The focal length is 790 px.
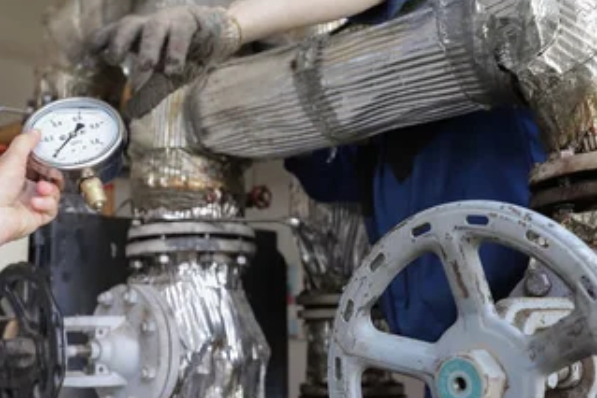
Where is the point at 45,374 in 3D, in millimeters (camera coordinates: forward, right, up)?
(889, -290, -202)

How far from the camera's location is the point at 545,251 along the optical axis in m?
0.56

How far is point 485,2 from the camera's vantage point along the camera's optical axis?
779 mm

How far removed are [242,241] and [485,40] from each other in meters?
0.48

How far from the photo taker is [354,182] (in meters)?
1.25

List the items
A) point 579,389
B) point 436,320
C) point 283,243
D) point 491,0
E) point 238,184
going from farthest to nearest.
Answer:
point 283,243 → point 238,184 → point 436,320 → point 491,0 → point 579,389

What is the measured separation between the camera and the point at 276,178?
99.3 inches

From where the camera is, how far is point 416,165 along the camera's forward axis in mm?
1072

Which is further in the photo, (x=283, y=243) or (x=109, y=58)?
(x=283, y=243)

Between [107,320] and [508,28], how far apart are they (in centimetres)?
62

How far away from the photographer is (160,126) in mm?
1114

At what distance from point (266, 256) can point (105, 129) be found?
1.79 ft

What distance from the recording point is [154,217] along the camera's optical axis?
113 centimetres

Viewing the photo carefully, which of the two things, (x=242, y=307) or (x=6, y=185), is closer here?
(x=6, y=185)

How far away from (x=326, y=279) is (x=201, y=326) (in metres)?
0.32

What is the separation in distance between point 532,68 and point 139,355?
0.60 metres

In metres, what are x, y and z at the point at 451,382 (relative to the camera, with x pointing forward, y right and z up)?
(0.59, 0.11, -0.14)

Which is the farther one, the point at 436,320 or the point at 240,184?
the point at 240,184

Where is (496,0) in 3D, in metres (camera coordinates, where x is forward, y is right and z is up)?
(0.77, 0.19, 0.19)

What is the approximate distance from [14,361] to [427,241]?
565mm

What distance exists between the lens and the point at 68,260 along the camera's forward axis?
3.86ft

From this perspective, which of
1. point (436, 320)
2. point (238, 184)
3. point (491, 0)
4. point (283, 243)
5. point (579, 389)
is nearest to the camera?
point (579, 389)

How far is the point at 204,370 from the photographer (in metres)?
1.03
